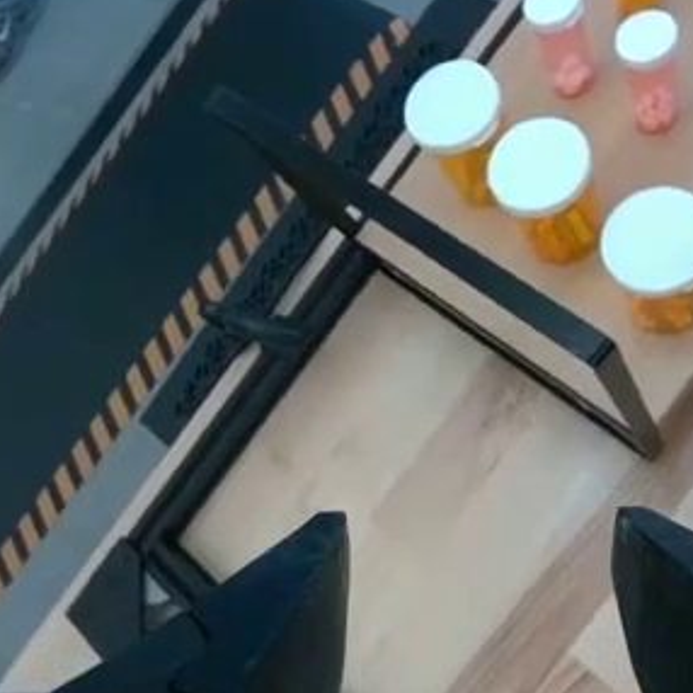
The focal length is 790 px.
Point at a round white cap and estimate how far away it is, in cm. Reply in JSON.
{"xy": [660, 224], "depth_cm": 31.5}
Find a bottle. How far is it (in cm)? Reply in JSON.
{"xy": [541, 156], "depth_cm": 34.1}
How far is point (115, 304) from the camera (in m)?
1.662
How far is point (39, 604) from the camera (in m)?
1.565
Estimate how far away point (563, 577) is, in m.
0.406
